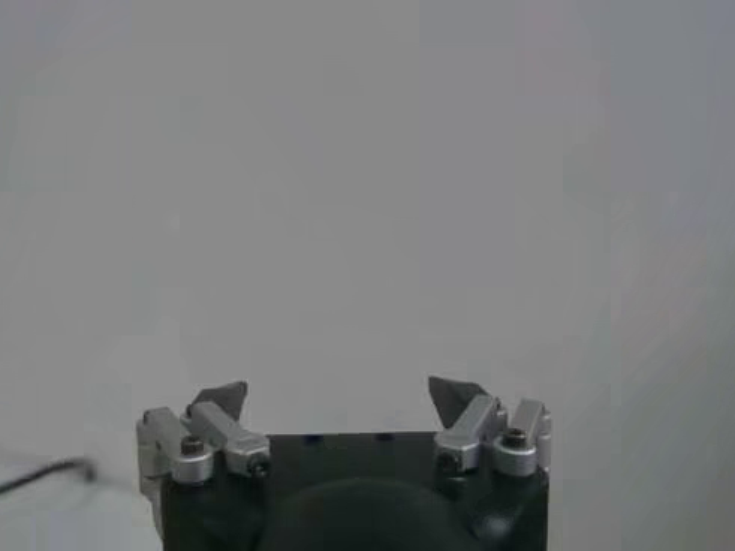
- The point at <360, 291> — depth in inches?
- 16.4 in
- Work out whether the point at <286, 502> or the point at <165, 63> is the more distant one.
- The point at <165, 63>
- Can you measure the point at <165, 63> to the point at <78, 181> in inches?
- 5.0 in
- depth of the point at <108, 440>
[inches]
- 17.5 in
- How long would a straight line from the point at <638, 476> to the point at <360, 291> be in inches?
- 11.3 in
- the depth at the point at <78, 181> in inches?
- 16.0 in
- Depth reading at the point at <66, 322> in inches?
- 16.8 in
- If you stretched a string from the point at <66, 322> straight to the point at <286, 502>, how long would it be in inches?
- 15.6 in
